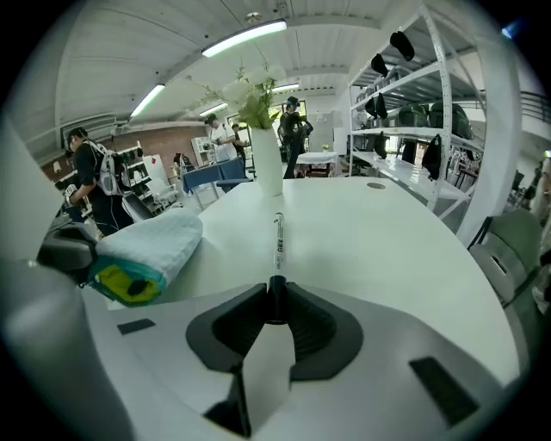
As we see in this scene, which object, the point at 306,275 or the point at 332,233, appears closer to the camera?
the point at 306,275

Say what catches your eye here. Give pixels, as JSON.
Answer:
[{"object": "pen", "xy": [278, 246]}]

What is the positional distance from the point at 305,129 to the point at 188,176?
1.991 m

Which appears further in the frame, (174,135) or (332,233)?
(174,135)

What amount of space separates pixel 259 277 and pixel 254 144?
0.303 metres

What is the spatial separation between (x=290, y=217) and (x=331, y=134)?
17.155 ft

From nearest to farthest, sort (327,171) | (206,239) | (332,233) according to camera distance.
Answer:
(332,233)
(206,239)
(327,171)

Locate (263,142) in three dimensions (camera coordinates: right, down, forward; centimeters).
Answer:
(-3.3, -18.9, 28.8)

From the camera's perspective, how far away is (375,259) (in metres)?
0.145

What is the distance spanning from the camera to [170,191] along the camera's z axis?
270.8 centimetres

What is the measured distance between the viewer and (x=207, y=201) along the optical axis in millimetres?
2789

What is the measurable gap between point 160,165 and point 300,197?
443.6 centimetres

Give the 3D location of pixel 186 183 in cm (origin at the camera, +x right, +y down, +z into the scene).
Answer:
(-150.6, -62.3, 188.2)

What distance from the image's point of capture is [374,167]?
2.164m

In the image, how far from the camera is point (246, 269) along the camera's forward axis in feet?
0.553

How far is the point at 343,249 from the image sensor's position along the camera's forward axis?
17.2cm

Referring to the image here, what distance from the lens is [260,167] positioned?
328 mm

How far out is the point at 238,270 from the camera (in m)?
0.168
